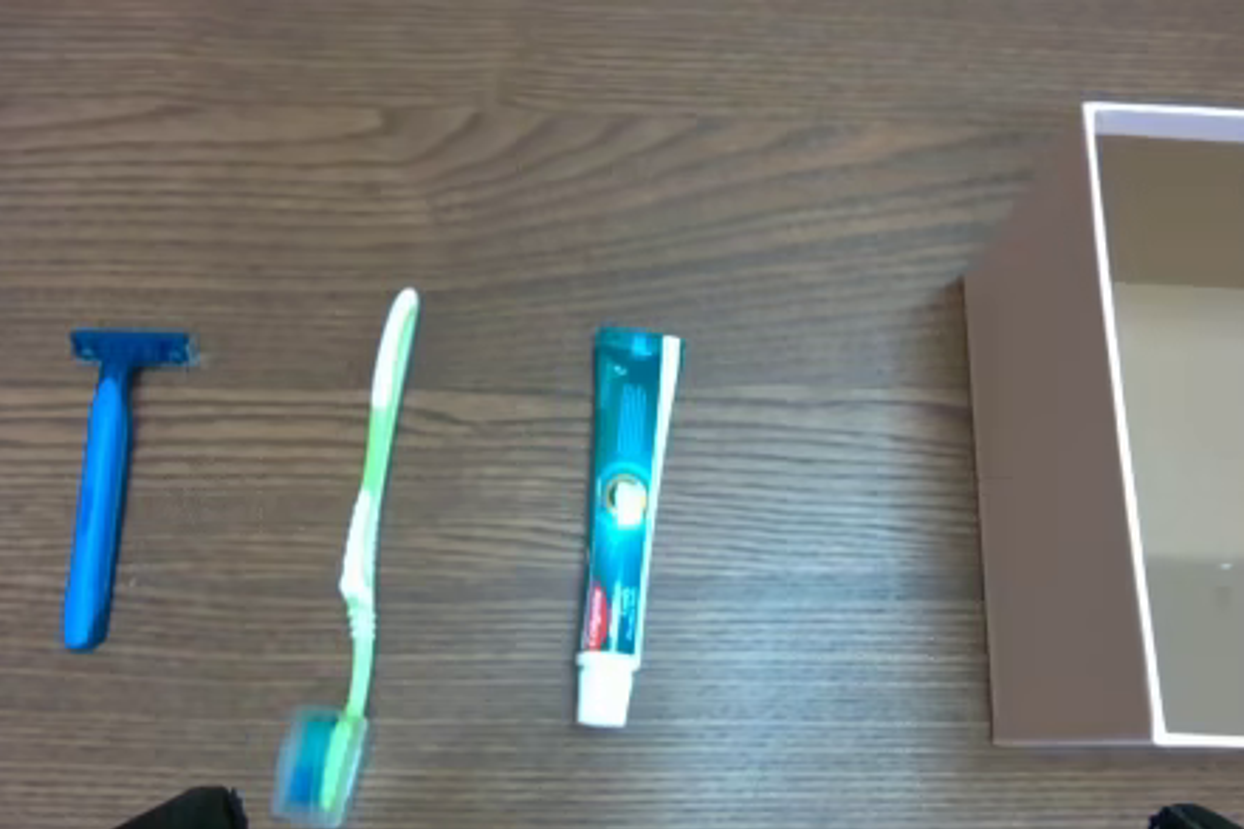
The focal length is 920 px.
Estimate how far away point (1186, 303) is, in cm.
37.2
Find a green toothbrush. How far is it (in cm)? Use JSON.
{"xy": [322, 745], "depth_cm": 29.2}
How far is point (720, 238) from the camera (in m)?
0.364
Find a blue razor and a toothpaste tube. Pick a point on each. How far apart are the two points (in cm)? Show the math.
Blue razor: pixel (128, 351), depth ≈ 32.2 cm
Toothpaste tube: pixel (636, 353), depth ≈ 34.1 cm
Gap across the image ≈ 17.9 cm
Depth gap = 34.1 - 32.2 = 1.9 cm
Total distance = √(gap across the image² + depth gap²) = √(17.9² + 1.9²) = 18.0 cm
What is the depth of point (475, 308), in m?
0.348
